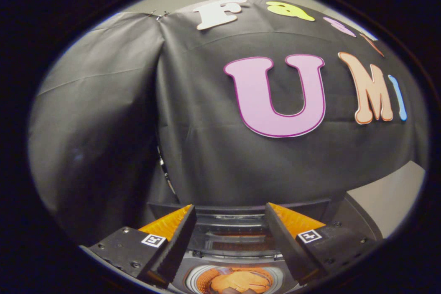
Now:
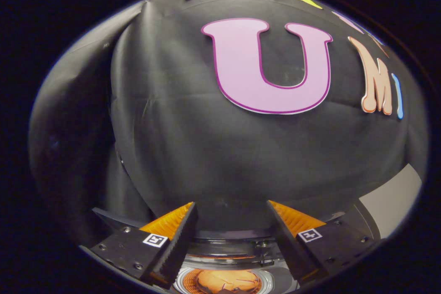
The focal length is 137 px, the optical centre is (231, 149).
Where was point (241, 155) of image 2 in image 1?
[261, 170]
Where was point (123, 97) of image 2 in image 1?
[170, 125]
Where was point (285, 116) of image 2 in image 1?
[292, 137]
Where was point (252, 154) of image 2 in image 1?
[269, 169]
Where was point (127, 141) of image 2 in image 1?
[173, 158]
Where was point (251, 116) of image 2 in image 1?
[266, 140]
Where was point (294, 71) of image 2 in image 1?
[296, 100]
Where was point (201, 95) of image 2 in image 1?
[229, 126]
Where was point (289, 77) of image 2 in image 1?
[292, 106]
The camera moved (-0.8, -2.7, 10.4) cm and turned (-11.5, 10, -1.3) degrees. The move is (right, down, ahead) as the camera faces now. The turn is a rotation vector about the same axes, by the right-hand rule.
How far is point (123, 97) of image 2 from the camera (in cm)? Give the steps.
Match in image 1: (170, 125)
Lens distortion: too large to triangulate
Depth by eye ≈ 19.0 cm
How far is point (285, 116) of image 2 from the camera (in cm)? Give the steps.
Match in image 1: (292, 137)
Lens distortion: too large to triangulate
Depth by eye ≈ 29.1 cm
